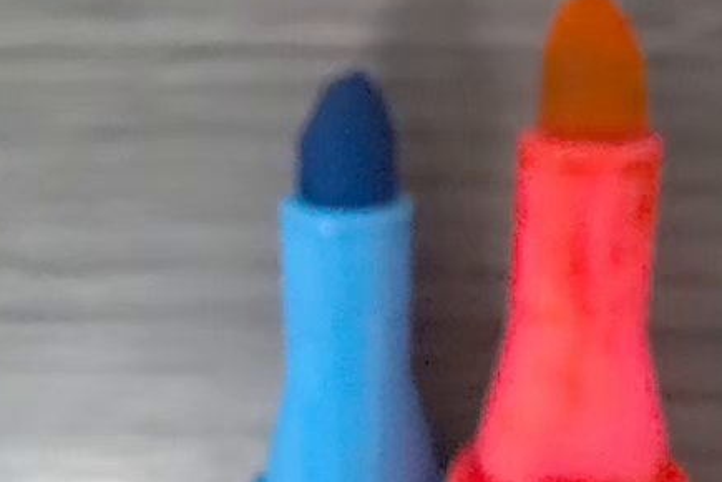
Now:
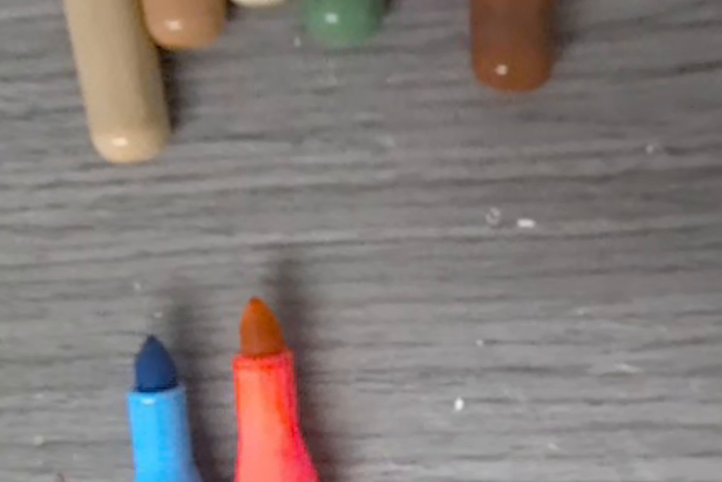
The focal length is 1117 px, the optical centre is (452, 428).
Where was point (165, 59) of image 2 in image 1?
out of view
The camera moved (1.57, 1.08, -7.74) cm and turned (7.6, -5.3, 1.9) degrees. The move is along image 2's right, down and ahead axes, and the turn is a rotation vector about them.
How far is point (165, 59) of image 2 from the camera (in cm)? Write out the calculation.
Match in image 1: out of view, so can't triangulate
Depth ≈ 14.8 cm
